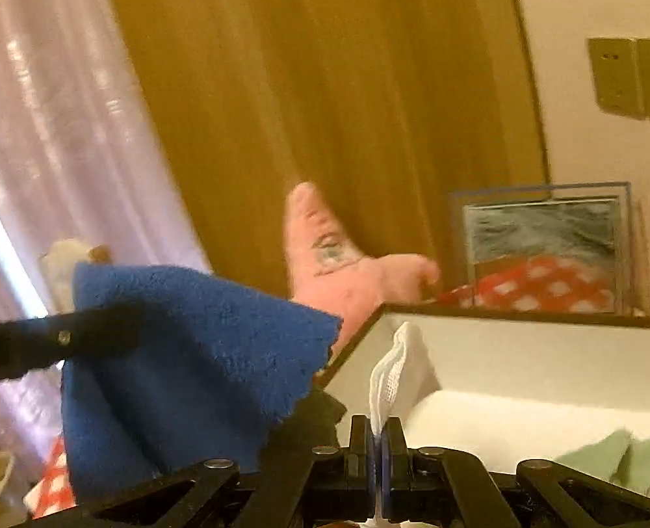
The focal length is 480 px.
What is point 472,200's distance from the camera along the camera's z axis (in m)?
0.558

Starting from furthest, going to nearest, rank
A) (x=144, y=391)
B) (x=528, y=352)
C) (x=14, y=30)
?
1. (x=14, y=30)
2. (x=528, y=352)
3. (x=144, y=391)

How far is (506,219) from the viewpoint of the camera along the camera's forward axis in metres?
0.540

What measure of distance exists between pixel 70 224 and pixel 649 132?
4.886 ft

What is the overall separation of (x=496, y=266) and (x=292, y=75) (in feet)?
1.112

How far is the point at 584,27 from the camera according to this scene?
18.13 inches

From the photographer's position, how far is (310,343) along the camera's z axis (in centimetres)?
24.3

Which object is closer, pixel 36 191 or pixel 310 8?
pixel 310 8

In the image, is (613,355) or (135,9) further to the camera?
(135,9)

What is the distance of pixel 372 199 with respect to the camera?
63.9cm

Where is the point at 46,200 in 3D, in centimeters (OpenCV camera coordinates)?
(-88.4, -21.8, 135.4)

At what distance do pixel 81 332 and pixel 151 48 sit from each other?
43.9 cm

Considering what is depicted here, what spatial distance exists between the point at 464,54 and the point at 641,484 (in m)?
0.541

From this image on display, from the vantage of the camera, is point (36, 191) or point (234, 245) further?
point (36, 191)

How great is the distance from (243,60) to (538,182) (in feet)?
1.466

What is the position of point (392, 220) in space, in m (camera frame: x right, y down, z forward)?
(0.091, -0.060, 0.654)

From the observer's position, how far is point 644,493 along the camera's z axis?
11.79 inches

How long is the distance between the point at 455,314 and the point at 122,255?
50.69 inches

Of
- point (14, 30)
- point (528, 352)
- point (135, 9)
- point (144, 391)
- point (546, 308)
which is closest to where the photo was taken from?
point (144, 391)

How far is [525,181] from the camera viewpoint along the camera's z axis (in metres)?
0.665

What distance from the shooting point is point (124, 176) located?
1396 mm

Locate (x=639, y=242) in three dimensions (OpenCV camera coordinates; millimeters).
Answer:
(377, -34, 500)

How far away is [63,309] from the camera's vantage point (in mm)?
1171
